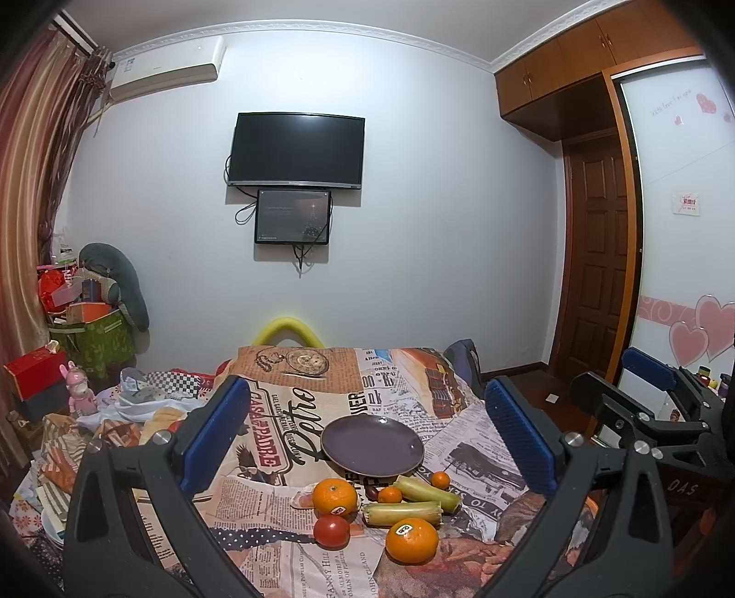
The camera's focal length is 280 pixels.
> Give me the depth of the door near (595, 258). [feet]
5
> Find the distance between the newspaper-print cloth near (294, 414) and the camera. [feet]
2
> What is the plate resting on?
The plate is resting on a cloth with a newspaper-style print.
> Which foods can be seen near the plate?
There are large and small orange citrus fruits, a red tomato, and pale green-yellow stalk-like pieces.
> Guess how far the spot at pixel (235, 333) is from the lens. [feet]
5
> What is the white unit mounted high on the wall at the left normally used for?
It is an air conditioner, used for cooling the room.
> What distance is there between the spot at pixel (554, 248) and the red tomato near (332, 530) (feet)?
8
